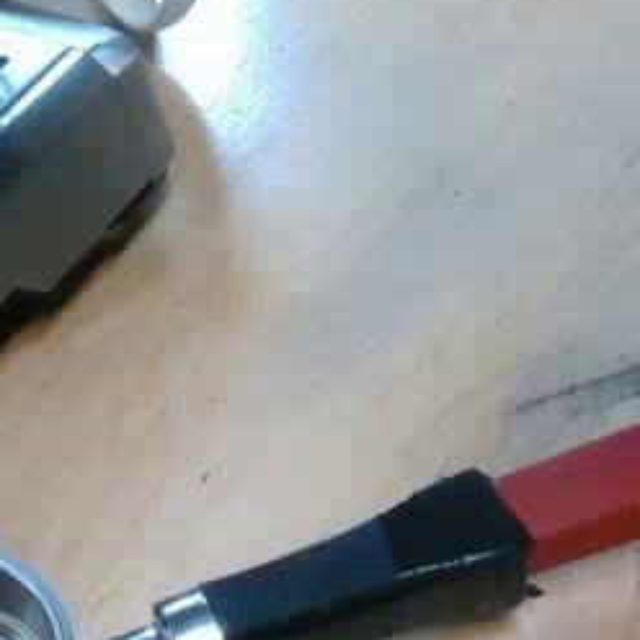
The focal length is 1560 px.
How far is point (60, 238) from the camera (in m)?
0.425
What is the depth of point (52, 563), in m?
0.378
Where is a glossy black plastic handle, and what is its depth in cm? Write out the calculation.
Position in the image: (447, 556)
Opposite edges: (351, 529), (394, 634)
Apparent size = sqrt((394 - 351)**2 + (634 - 529)**2) = 113 px
Physical size ~ 2.4 cm
Distance = focal length * physical size / apparent size = 1560 * 2.4 / 113 = 33.1 cm
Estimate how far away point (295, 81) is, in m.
0.519
